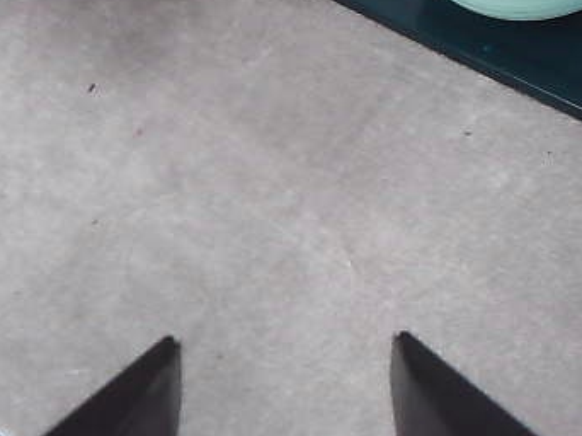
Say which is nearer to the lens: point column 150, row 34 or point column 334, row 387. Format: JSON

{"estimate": "point column 334, row 387"}

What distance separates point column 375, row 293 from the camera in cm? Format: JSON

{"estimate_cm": 31.9}

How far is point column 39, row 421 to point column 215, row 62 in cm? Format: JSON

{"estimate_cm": 18.7}

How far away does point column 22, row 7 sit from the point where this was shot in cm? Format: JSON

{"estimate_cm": 43.6}

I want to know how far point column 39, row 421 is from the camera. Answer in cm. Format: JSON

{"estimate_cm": 34.2}

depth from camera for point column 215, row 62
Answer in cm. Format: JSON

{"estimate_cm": 38.4}

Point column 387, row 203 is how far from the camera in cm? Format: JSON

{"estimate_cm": 33.2}

